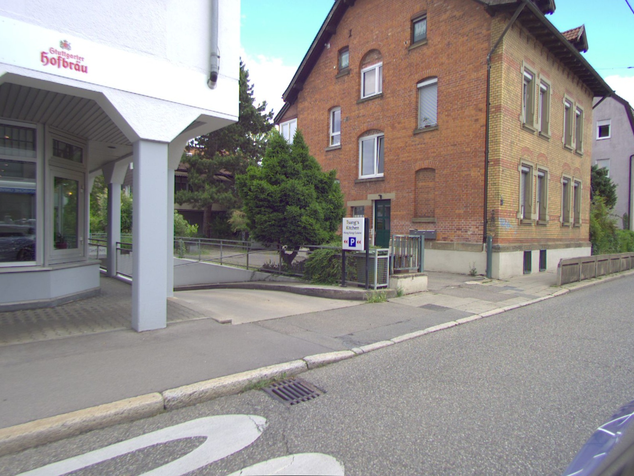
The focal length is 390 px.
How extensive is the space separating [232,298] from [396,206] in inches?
370

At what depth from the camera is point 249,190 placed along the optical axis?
440 inches

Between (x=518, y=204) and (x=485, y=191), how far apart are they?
1.58 metres

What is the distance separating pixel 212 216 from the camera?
3531 centimetres

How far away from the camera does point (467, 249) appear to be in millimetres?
13989

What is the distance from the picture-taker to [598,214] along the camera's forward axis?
2286 cm

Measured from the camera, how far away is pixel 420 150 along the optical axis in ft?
50.3

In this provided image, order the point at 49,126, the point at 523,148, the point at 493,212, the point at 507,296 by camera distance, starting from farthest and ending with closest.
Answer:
the point at 523,148 > the point at 493,212 > the point at 507,296 > the point at 49,126

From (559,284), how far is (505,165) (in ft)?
12.9

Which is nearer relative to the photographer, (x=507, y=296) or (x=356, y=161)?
(x=507, y=296)

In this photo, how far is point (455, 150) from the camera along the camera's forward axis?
14326 millimetres

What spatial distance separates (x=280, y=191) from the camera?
11.2 metres

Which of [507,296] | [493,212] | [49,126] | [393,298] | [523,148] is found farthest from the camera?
[523,148]

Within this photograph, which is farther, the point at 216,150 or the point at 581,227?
the point at 216,150

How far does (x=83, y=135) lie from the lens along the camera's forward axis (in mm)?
7543

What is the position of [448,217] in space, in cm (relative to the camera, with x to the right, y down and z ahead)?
(474, -72, 1451)

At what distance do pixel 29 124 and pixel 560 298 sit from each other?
11883 mm

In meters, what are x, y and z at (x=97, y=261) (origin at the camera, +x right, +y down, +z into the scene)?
(-4.47, 0.45, 7.77)

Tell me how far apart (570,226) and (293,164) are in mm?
13798

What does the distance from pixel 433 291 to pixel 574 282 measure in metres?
5.68

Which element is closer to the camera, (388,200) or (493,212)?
(493,212)

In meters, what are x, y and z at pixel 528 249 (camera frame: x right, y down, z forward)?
(7.86, 0.41, 15.17)

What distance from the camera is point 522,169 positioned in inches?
563
